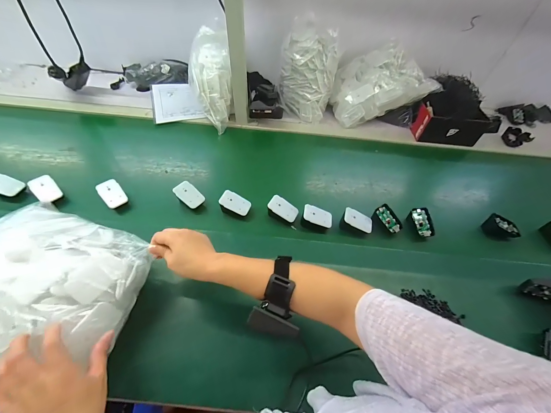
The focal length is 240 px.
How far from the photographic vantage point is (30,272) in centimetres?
33.4

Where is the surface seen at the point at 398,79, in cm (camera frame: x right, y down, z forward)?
(36.3, -37.4, 70.9)

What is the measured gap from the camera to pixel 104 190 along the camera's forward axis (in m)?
0.54

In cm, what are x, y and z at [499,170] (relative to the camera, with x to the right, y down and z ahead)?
(68.8, -11.1, 74.0)

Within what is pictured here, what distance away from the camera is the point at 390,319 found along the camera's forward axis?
0.25 metres

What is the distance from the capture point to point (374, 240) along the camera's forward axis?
0.55 m

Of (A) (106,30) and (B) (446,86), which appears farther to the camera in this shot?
(A) (106,30)

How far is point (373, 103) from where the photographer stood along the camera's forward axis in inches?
28.88

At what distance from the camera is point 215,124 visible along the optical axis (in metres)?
0.73

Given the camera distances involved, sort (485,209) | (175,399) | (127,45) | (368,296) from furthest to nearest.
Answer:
(127,45)
(485,209)
(175,399)
(368,296)

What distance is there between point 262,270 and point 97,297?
0.24m

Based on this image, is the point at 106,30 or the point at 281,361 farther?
the point at 106,30

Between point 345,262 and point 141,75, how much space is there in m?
0.88

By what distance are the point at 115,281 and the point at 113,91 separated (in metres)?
0.76

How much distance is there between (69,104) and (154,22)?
1.375ft

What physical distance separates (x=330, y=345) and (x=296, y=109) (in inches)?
26.68

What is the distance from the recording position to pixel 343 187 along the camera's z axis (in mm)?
646

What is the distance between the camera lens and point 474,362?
7.31 inches

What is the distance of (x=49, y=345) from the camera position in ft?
0.90

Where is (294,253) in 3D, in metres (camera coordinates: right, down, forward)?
(0.045, 0.108, 0.556)

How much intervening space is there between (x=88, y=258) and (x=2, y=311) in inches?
4.13

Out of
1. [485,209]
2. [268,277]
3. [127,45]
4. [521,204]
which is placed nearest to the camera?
[268,277]

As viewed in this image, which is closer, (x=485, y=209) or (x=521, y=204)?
(x=485, y=209)
